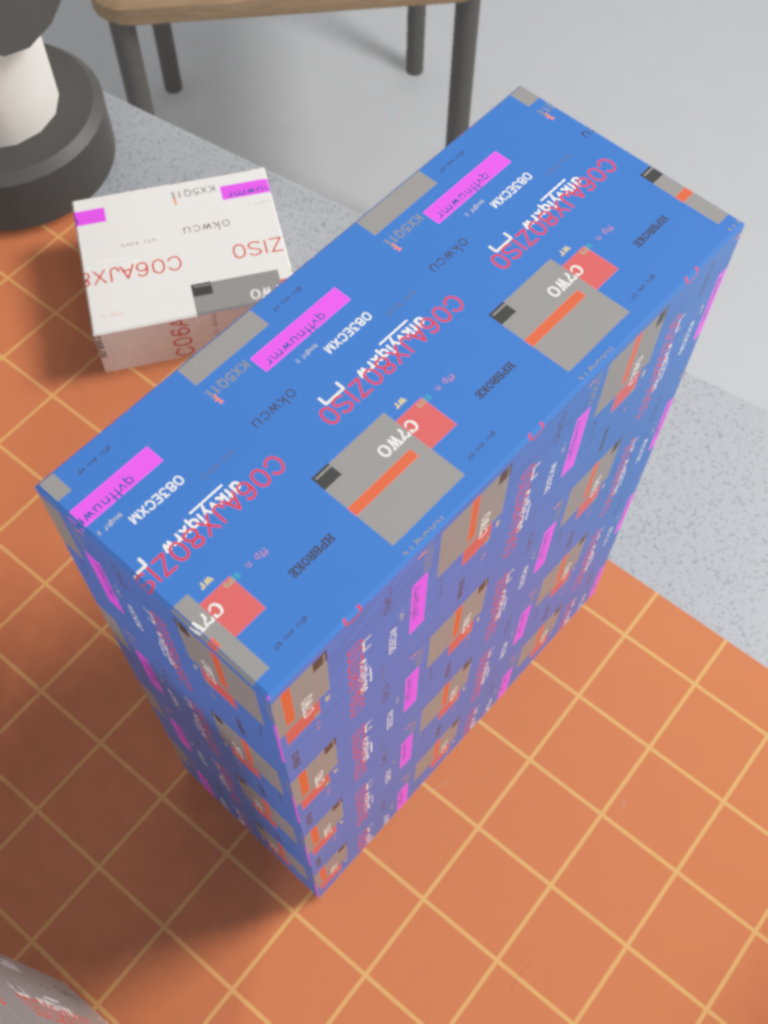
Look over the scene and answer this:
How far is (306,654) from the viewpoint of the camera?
0.698 feet

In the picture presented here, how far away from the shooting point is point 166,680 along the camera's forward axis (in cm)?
28.9

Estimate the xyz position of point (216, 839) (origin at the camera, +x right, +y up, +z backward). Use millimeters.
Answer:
(-59, -115, -403)

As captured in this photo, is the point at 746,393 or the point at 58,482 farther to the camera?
the point at 746,393

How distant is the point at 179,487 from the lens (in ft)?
0.752

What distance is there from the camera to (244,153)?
1.728 meters

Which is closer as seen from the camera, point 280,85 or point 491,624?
point 491,624

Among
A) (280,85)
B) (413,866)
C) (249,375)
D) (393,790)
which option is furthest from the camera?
(280,85)

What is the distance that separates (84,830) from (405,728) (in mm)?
147

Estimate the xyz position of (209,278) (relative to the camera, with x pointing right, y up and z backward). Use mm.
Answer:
(-74, 99, -486)

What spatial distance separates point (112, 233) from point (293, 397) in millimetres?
293

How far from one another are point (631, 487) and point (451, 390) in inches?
5.59

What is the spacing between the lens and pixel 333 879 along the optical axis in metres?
0.392

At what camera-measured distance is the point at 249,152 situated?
5.671 feet

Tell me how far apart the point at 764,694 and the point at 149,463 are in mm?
285

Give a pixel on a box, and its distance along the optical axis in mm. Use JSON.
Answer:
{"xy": [177, 264], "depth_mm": 490}

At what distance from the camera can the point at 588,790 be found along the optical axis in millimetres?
412

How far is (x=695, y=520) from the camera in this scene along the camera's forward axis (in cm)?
46.5
